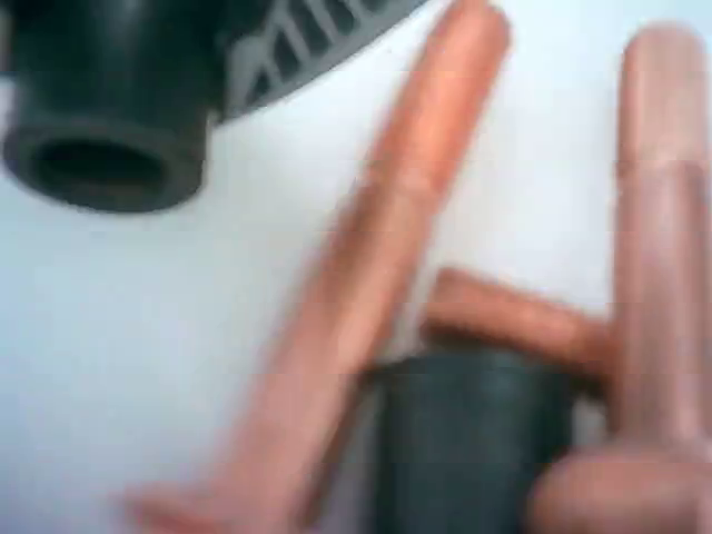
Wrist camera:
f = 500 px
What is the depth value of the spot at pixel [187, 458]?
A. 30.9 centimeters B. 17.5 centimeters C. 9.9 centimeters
B. 17.5 centimeters

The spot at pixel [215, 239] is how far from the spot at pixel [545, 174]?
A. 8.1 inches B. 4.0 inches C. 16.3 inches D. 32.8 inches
B. 4.0 inches

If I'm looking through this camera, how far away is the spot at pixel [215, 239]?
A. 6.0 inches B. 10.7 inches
A. 6.0 inches

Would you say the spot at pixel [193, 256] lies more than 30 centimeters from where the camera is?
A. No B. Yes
A. No

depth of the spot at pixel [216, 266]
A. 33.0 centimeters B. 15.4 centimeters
B. 15.4 centimeters

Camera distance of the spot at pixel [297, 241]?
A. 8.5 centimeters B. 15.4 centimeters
B. 15.4 centimeters

